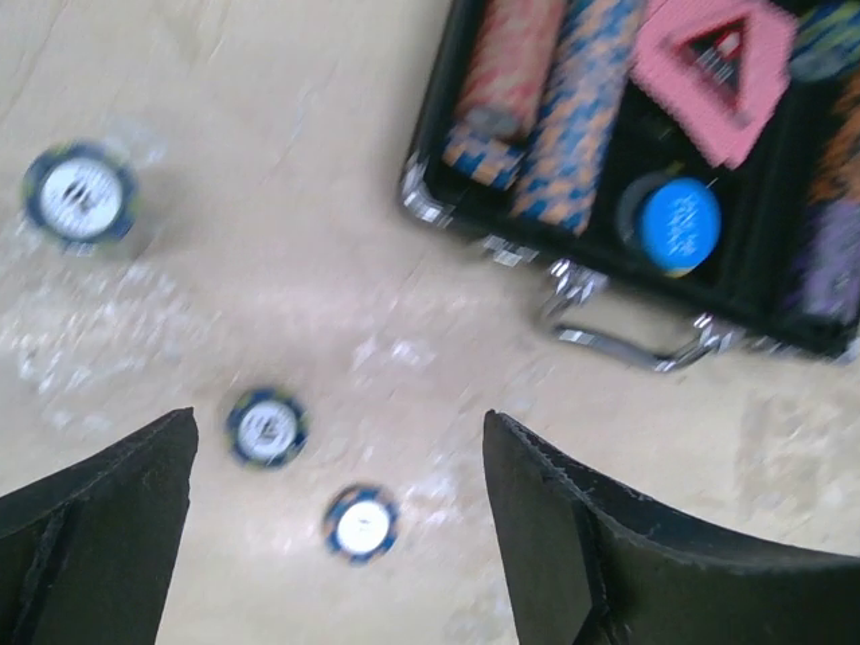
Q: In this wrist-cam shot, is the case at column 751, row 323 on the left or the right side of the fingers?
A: right
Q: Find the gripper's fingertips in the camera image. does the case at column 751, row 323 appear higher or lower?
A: higher
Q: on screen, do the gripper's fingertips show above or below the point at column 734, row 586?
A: above
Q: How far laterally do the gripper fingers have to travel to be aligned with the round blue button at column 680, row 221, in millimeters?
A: right 184
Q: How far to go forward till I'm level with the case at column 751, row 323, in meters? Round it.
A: 0.14
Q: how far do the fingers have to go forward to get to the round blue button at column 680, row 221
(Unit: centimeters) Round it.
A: 18
